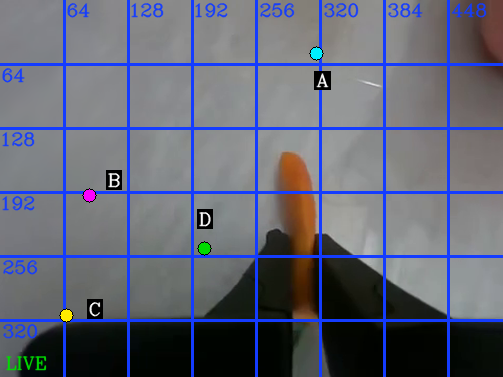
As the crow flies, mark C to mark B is 39 mm.
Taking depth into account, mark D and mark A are 90 mm apart.
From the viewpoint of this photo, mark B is 120 mm away.
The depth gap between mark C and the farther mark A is 30 mm.
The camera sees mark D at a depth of 113 mm.
